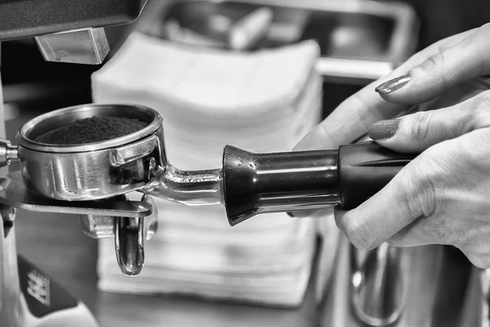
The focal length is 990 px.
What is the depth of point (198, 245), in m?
0.714
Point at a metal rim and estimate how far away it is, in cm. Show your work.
Position in the image: (91, 146)
Endpoints: (17, 136), (161, 120)
Span in the image = √((161 − 17)² + (136 − 120)²) = 145 px
Real span ≈ 6.8 cm
Depth = focal length × real span / span in the image = 990 × 6.8 / 145 = 46.4 cm
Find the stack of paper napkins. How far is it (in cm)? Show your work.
Position in the image: (198, 144)
Endpoints: (210, 51), (227, 298)
Span in the image = √((227 − 210)² + (298 − 51)²) = 248 px
Real span ≈ 17.9 cm
Depth = focal length × real span / span in the image = 990 × 17.9 / 248 = 71.5 cm
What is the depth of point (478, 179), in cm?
47.6
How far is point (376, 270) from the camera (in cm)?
72.0
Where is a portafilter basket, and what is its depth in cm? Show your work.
Position in the image: (91, 157)
Endpoints: (21, 163), (162, 145)
Span in the image = √((162 − 21)² + (163 − 145)²) = 142 px
Real span ≈ 6.5 cm
Depth = focal length × real span / span in the image = 990 × 6.5 / 142 = 45.3 cm
